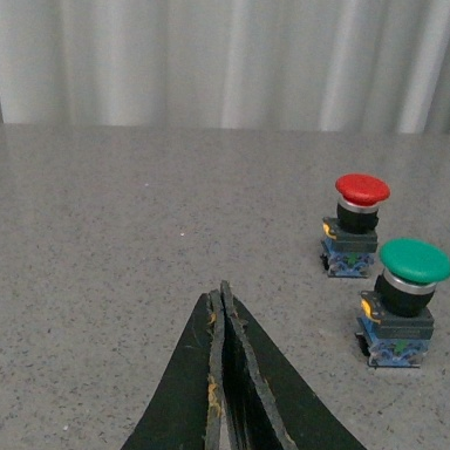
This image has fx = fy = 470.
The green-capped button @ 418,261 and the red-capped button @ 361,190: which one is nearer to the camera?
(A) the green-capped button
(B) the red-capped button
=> A
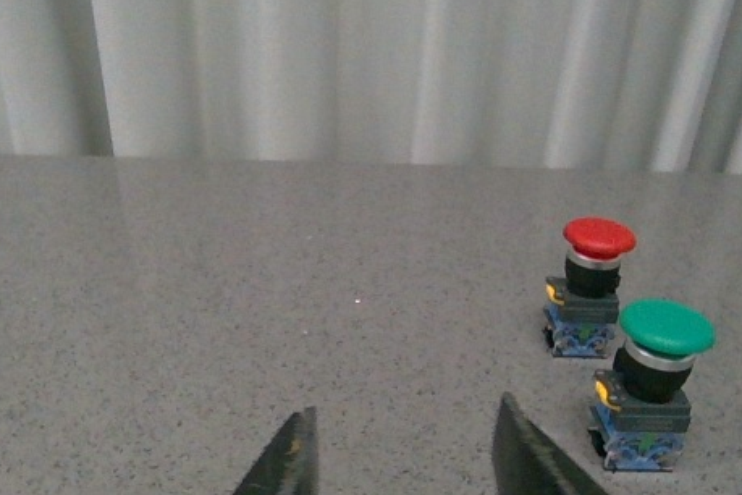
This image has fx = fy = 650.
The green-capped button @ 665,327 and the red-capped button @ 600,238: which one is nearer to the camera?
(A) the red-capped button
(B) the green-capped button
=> B
